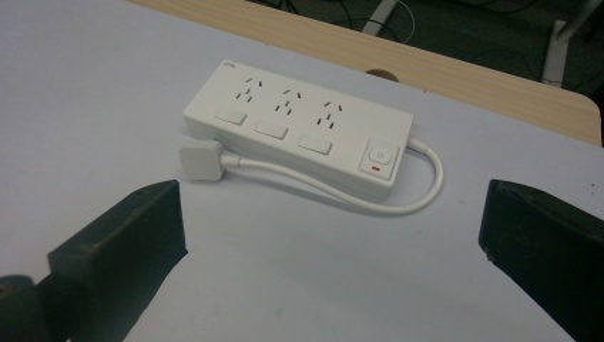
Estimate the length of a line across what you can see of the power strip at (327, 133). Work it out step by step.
Real size ≈ 21.1 cm
Opposite edges: (198, 91), (401, 158)
Apparent size = √((401 - 198)² + (158 - 91)²) = 214 px
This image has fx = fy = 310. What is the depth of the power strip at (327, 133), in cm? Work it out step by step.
Depth = focal length · real size / apparent size = 310 · 21.1 / 214 = 30.6 cm
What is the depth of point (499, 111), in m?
0.356
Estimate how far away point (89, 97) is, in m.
0.351
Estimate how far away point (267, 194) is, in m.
0.285
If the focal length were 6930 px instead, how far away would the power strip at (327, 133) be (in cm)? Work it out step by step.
Depth = focal length · real size / apparent size = 6930 · 21.1 / 214 = 683.3 cm
